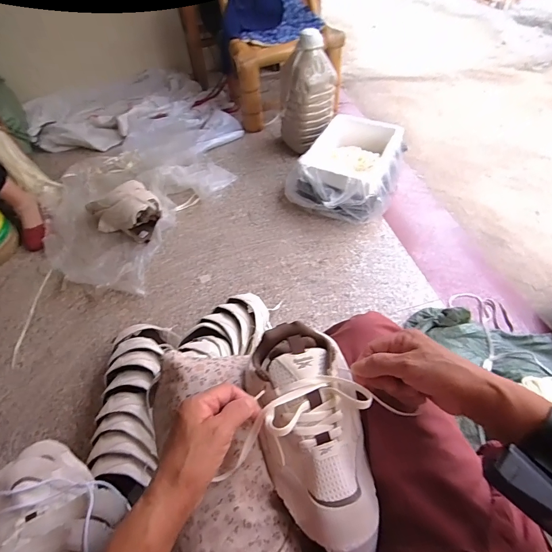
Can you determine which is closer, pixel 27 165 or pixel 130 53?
pixel 27 165

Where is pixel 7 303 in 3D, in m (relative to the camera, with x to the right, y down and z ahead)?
(-0.795, 0.081, 1.012)

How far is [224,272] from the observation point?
105.6cm

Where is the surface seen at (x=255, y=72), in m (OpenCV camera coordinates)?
(-0.082, -0.819, 1.374)

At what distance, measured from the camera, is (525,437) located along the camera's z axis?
0.972ft

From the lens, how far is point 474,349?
0.849 m

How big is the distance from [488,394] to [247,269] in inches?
31.98

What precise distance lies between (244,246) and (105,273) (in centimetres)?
44.1

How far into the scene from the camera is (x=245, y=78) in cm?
137.2

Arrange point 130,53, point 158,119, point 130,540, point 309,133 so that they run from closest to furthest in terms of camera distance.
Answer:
point 130,540 < point 309,133 < point 158,119 < point 130,53

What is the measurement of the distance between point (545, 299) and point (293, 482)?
3.183ft

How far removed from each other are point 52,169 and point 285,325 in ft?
4.983

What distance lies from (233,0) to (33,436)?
65.53 inches

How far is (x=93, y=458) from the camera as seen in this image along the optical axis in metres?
0.646

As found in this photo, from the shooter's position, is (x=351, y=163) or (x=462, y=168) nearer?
(x=351, y=163)

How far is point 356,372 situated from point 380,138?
1.054m

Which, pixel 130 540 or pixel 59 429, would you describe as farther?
pixel 59 429

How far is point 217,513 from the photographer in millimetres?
326

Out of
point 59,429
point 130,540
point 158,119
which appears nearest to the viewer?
point 130,540

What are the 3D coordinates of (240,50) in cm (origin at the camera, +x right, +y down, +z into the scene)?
(-13.9, -88.5, 134.1)

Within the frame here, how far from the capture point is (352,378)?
37.6cm

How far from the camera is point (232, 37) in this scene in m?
1.360

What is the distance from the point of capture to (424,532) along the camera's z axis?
0.315 m
